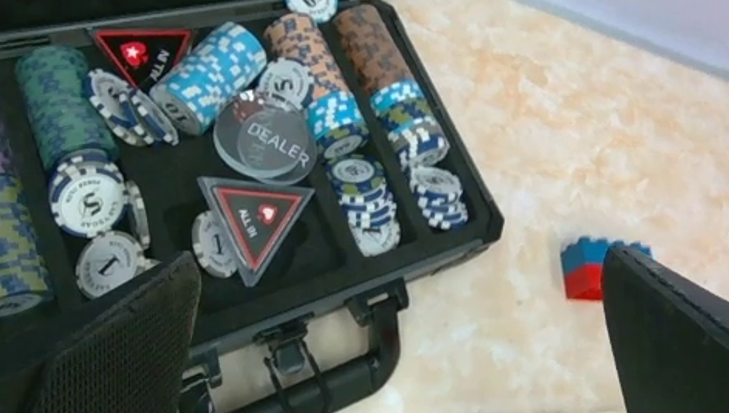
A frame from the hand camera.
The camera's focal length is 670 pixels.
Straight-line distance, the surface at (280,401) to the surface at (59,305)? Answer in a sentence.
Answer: The distance from the surface at (280,401) to the surface at (59,305) is 13.0 cm.
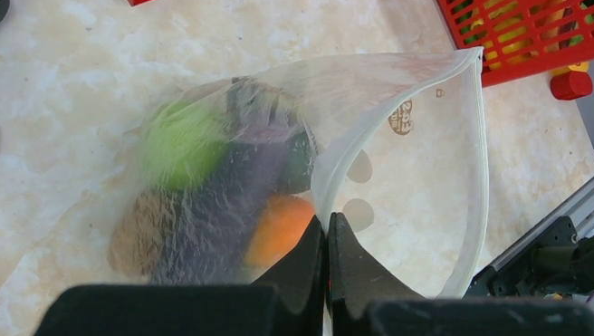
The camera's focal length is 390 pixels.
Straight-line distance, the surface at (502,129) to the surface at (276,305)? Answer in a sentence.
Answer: The distance from the surface at (502,129) to the surface at (276,305) is 58.4 cm.
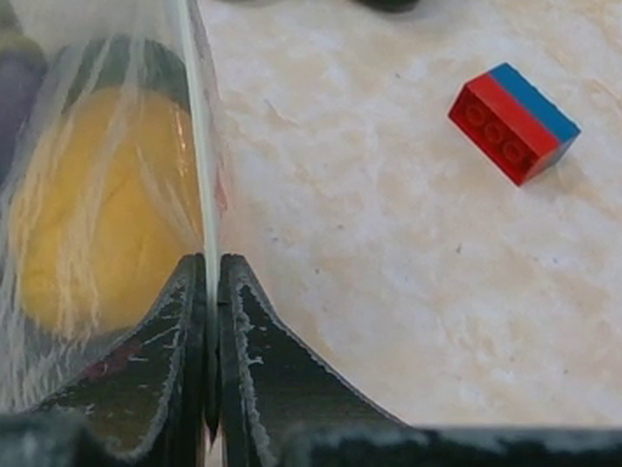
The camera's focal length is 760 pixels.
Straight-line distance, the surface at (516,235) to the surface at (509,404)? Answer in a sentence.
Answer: The distance from the surface at (516,235) to the surface at (509,404) is 10.2 cm.
